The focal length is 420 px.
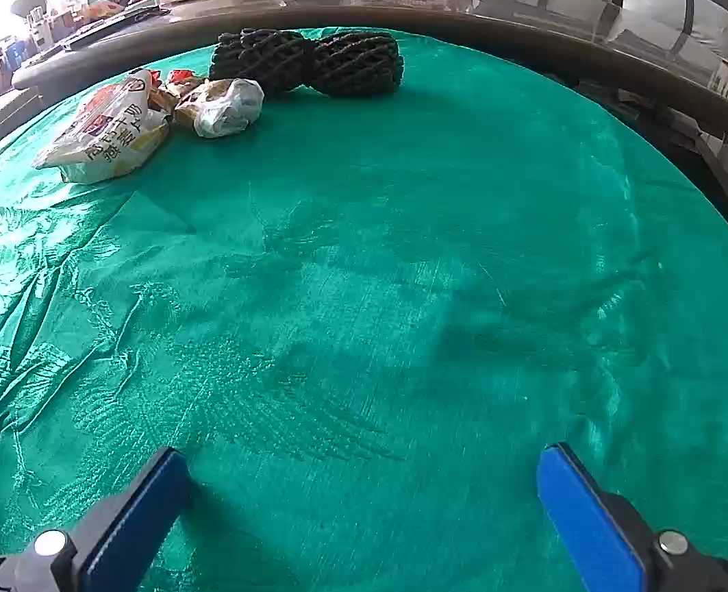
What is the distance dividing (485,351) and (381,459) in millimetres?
48

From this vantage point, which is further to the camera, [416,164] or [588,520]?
[416,164]

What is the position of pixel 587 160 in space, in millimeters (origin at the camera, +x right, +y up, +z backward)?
(128, 81, -212)

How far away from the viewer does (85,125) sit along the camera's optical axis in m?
0.182

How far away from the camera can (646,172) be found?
0.692ft

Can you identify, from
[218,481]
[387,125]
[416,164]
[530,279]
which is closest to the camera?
[218,481]

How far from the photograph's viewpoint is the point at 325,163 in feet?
0.658

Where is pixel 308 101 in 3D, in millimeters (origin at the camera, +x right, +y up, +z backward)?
(-35, 127, -253)

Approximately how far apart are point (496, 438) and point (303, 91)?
252mm

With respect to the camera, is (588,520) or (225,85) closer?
(588,520)

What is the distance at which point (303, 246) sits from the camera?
0.160 metres

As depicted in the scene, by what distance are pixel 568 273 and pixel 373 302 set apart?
7.9 cm

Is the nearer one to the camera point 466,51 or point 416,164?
point 416,164

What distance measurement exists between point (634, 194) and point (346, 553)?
221mm

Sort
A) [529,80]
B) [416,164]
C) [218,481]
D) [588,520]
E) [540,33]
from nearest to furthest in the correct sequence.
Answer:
[588,520] < [218,481] < [416,164] < [529,80] < [540,33]

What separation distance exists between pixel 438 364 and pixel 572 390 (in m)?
0.044

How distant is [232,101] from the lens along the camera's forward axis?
0.656ft

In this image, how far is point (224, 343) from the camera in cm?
13.1

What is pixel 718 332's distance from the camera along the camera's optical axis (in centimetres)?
13.3

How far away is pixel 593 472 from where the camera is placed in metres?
0.101

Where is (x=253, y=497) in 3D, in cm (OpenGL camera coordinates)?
(-2.9, -5.3, -9.9)

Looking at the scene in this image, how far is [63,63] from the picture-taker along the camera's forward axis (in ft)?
1.434

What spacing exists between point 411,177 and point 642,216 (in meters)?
0.121
